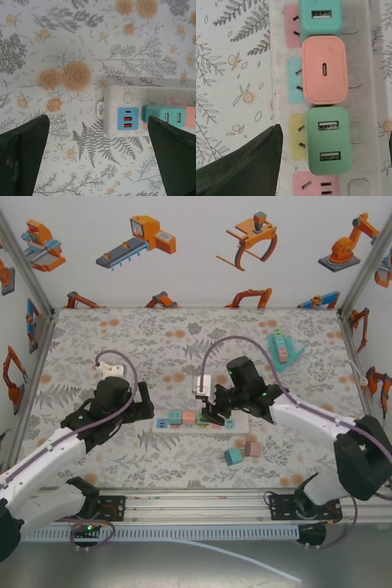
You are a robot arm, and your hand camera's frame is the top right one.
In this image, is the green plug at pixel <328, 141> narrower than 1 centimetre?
no
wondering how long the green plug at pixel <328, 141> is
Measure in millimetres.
It measures roughly 39 millimetres.
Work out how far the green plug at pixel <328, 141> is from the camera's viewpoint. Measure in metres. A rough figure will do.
Depth: 0.17 metres.
